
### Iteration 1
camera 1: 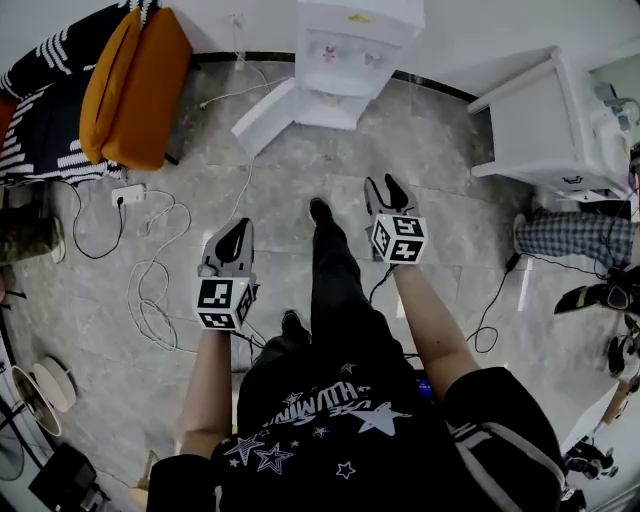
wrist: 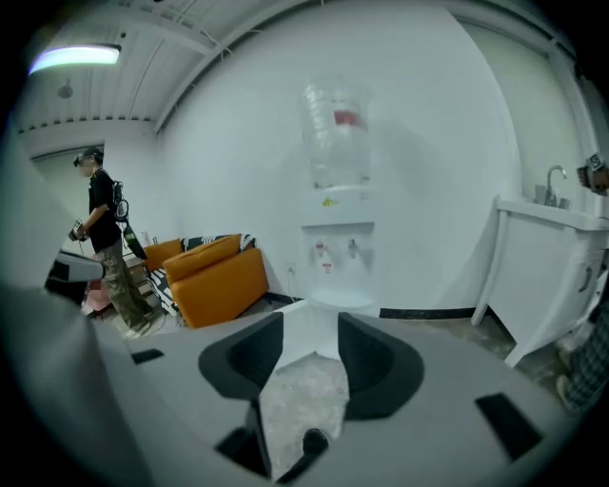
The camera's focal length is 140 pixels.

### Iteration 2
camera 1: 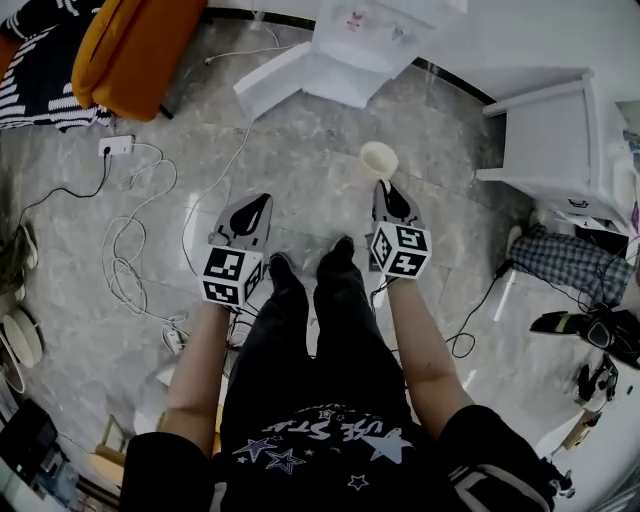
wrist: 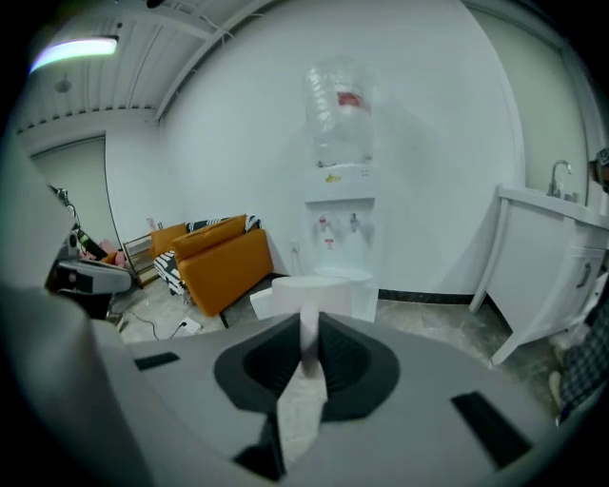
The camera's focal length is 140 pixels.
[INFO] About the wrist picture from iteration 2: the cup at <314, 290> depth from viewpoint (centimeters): 11.9
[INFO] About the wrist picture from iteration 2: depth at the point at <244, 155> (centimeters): 99.6
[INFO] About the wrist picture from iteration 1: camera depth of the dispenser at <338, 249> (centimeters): 49.0
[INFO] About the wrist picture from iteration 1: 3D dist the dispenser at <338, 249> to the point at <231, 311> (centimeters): 85.0
